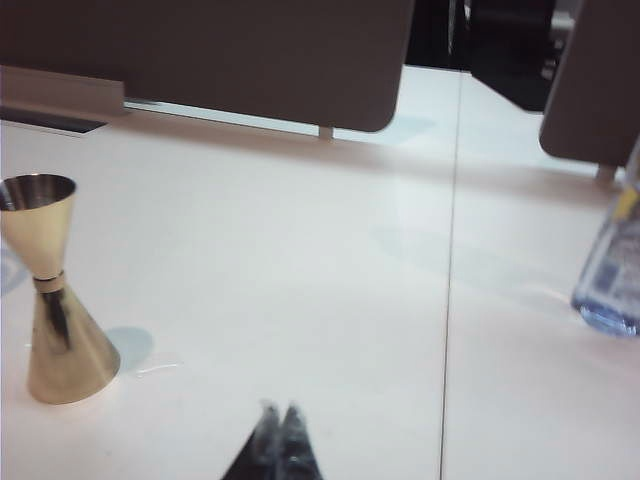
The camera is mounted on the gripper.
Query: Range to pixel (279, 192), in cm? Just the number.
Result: 52.6
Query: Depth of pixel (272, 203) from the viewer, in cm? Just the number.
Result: 50.2
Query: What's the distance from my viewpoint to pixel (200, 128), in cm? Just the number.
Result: 70.0
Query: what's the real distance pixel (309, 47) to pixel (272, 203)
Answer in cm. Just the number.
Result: 25.7
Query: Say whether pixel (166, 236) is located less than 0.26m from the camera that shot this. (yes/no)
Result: no
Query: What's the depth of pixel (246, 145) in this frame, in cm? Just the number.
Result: 65.3
